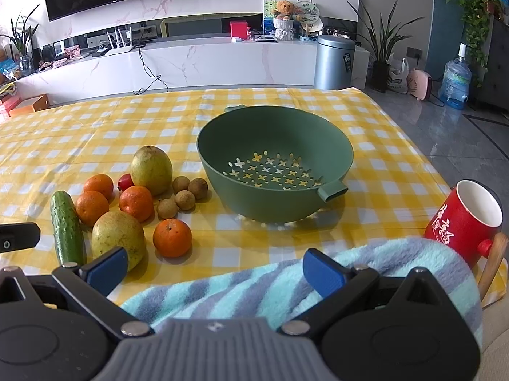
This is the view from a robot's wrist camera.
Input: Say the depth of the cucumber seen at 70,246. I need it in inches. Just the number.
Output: 10.9
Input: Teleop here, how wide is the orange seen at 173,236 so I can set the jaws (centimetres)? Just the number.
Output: 4.2
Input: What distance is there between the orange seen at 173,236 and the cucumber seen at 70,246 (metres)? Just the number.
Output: 0.124
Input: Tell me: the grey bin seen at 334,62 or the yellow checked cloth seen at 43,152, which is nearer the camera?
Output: yellow checked cloth
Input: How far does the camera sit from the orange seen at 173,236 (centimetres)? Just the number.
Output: 28.6
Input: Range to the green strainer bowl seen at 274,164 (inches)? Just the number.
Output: 16.6
